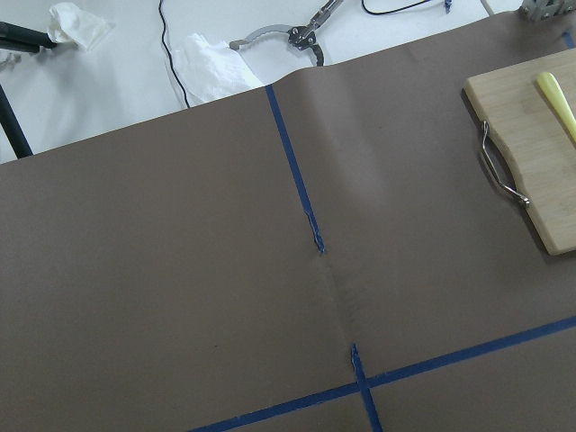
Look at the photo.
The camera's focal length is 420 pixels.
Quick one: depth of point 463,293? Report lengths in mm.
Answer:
about 454 millimetres
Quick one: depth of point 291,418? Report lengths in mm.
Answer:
about 428 millimetres
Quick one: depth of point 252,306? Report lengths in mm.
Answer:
about 473 millimetres
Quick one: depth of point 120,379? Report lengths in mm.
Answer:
about 459 millimetres
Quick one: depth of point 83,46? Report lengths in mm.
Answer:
about 768 millimetres
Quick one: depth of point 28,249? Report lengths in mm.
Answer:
about 527 millimetres
